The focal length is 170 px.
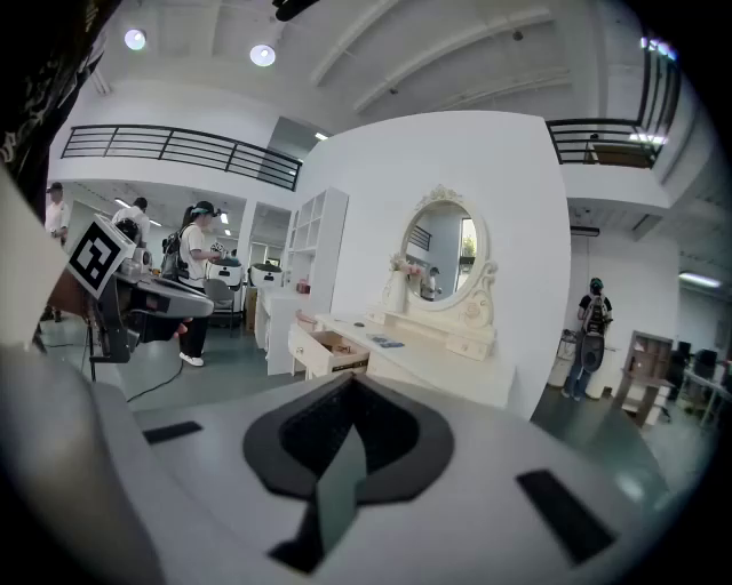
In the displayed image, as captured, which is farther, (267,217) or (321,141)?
(267,217)

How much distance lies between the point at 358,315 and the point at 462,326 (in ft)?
2.17

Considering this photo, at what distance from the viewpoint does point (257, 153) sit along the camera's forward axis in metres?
2.83

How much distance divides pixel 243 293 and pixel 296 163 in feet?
10.20

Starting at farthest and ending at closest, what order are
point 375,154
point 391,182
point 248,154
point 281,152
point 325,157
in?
point 281,152 → point 248,154 → point 325,157 → point 375,154 → point 391,182

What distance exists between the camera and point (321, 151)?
255.1 centimetres

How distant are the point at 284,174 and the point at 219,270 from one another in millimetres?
2555

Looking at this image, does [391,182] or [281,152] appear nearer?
[391,182]

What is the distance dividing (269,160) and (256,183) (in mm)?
648

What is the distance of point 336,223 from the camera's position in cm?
165.4

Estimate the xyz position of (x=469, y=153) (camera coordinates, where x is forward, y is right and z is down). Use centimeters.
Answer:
(72.8, 63.0, -78.6)

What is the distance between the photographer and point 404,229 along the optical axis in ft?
3.47

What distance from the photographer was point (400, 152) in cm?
113.6

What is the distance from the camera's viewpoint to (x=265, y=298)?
1.57 metres

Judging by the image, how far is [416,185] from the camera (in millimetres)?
1018

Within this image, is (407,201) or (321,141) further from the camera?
(321,141)

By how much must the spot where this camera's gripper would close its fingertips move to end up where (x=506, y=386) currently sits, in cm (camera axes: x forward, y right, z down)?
(28.3, 45.3, 23.7)

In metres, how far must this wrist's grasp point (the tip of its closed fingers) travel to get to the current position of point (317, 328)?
0.98

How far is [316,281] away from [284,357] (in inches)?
30.94

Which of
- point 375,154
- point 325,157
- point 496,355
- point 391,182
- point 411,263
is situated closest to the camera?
point 496,355

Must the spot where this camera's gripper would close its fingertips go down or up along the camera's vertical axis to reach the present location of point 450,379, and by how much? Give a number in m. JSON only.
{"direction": "down", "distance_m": 0.207}

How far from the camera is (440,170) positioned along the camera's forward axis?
2.866 ft

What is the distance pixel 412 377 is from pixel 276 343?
134.2 cm

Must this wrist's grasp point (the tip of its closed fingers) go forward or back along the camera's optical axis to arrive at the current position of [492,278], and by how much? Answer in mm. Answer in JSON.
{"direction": "forward", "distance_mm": 561}

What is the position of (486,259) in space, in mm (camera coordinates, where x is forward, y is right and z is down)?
(690, 594, -146)

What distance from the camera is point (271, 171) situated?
310.1 cm

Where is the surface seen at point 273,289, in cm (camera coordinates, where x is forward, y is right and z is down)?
(191.7, -100.0, -1.9)
